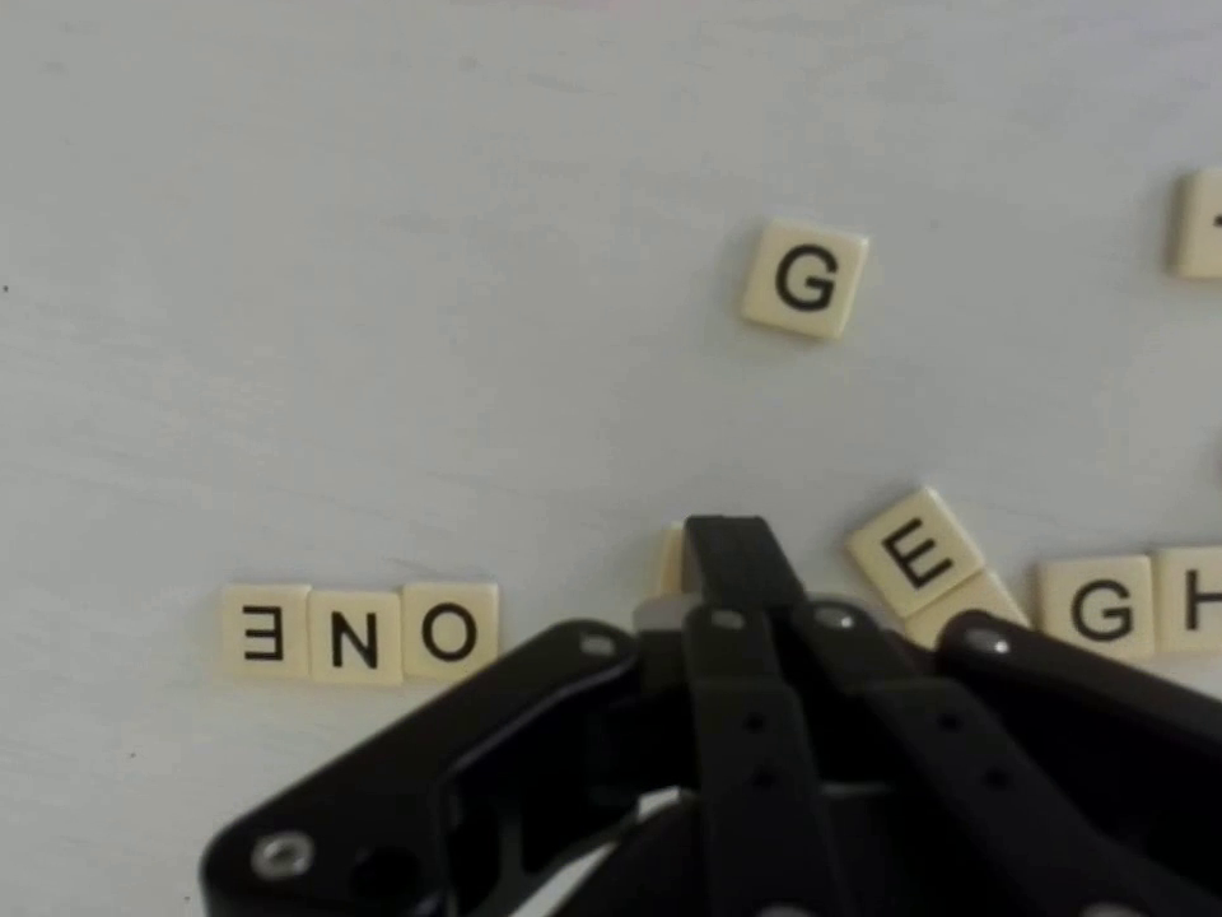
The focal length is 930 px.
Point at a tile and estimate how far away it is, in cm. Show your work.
Location: (912, 549)
Edge pixels: (871, 581), (959, 522)
Size in pixels = √((959 - 871)² + (581 - 522)²) = 106 px
Actual size ≈ 1.9 cm
Depth = focal length · actual size / size in pixels = 930 · 1.9 / 106 = 16.7 cm
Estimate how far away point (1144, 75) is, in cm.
16.2
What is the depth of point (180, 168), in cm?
18.2
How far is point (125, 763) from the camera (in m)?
0.202
